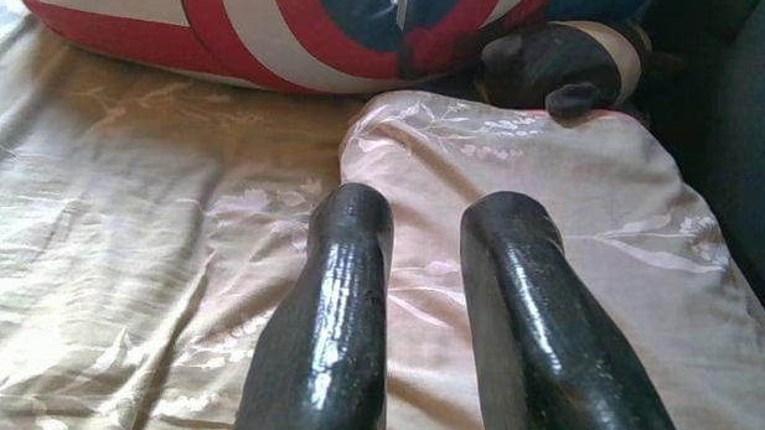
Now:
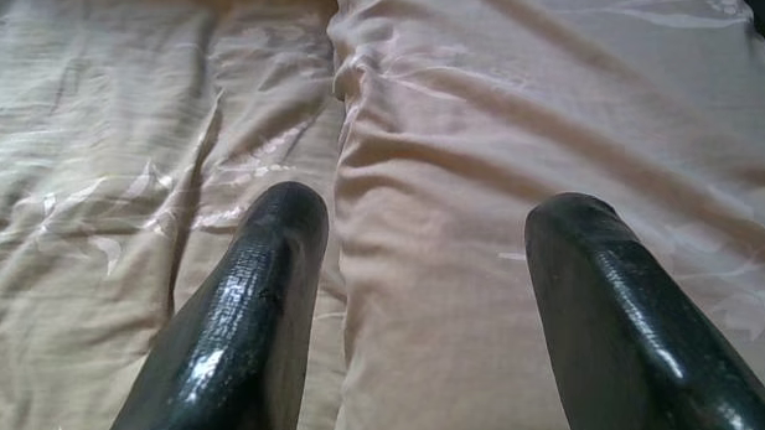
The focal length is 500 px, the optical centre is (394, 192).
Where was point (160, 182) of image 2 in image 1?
[129, 357]
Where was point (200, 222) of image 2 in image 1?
[161, 408]
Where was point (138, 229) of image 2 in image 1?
[93, 412]
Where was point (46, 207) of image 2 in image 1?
[0, 376]
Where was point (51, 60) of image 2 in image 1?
[50, 199]
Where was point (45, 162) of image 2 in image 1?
[14, 317]
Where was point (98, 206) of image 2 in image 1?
[56, 381]
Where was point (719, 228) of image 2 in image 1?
out of view
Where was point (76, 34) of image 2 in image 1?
[81, 174]
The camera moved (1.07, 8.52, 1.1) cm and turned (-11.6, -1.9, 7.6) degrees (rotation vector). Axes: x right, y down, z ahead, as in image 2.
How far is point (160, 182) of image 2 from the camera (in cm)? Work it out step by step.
Match in image 1: (129, 357)
Lens distortion: small
With the camera's turn undone = (129, 357) rotated by (11.6, 1.9, -7.6) degrees = (178, 279)
Parallax in y = 279 - 182 = 97 px
Pixels from centre = 279 - 192 = 87 px
Depth = (focal length * move down - pixels from centre * move ahead) / parallax = (500 * 8.52 - 87 * 1.1) / 97 = (4260 - 95.7) / 97 = 4164.3 / 97 = 42.9 cm
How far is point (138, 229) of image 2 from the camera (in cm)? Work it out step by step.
Match in image 1: (93, 412)
Lens distortion: small
With the camera's turn undone = (93, 412) rotated by (11.6, 1.9, -7.6) degrees = (157, 330)
Parallax in y = 330 - 229 = 101 px
Pixels from centre = 330 - 192 = 138 px
Depth = (focal length * move down - pixels from centre * move ahead) / parallax = (500 * 8.52 - 138 * 1.1) / 101 = (4260 - 151.8) / 101 = 4108.2 / 101 = 40.7 cm
